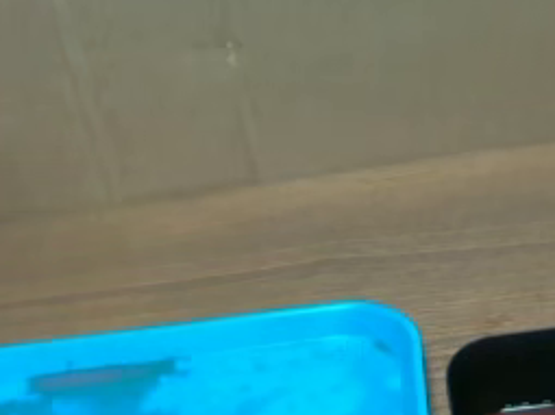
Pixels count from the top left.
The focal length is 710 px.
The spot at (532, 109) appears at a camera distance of 58 cm.
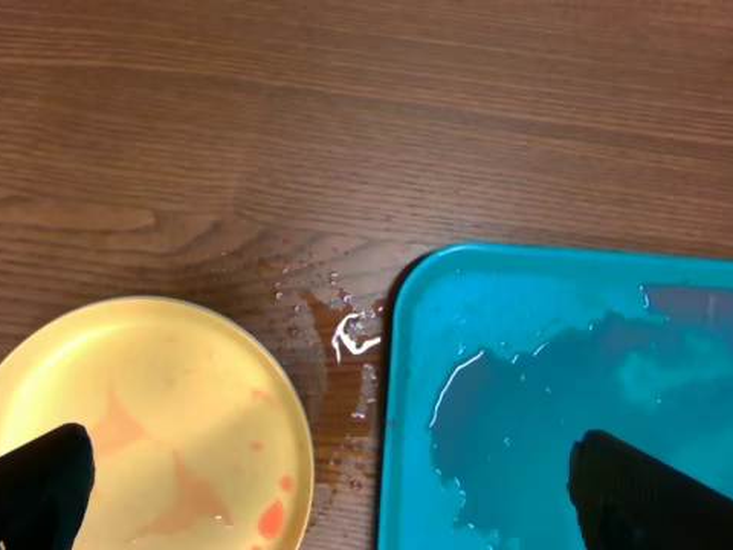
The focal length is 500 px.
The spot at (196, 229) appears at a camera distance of 29 cm.
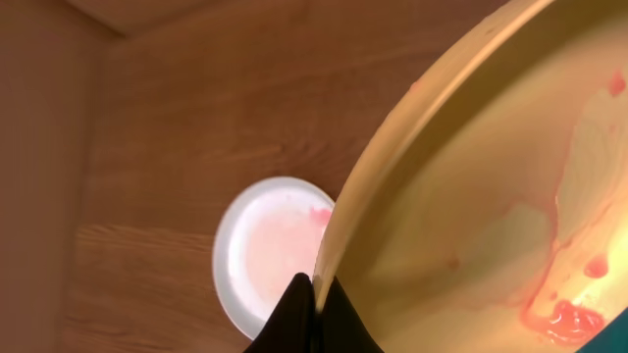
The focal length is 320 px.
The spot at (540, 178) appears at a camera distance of 12 cm.
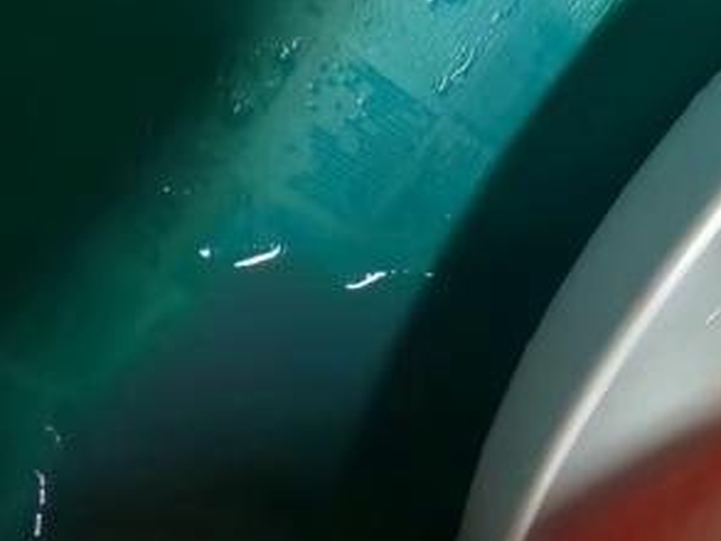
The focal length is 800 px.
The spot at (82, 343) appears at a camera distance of 7 cm.
